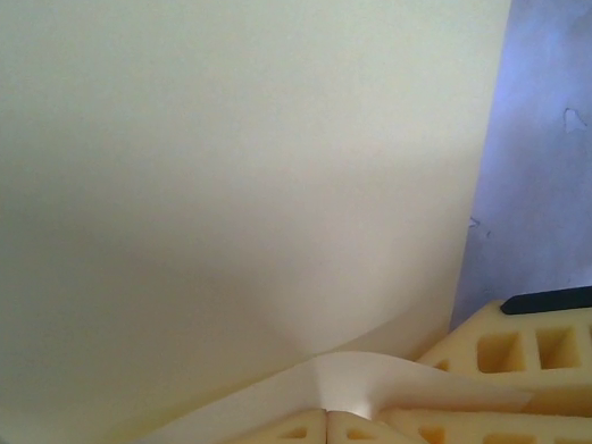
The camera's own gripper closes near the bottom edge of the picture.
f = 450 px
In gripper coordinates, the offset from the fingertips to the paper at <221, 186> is 17 millimetres left, 53 millimetres up and 1 millimetre back.
